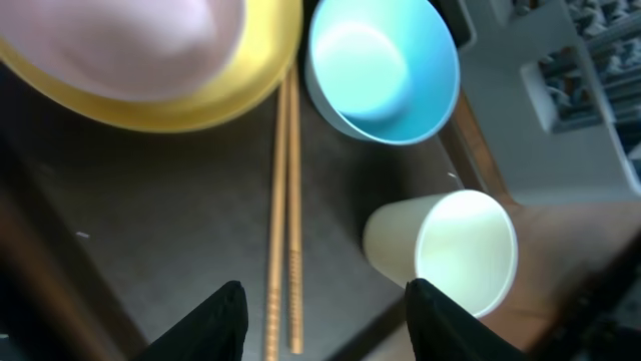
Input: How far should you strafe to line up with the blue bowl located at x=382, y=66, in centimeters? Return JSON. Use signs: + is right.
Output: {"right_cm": 4.9}
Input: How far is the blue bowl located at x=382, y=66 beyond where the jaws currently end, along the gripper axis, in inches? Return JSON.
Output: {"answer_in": 8.4}
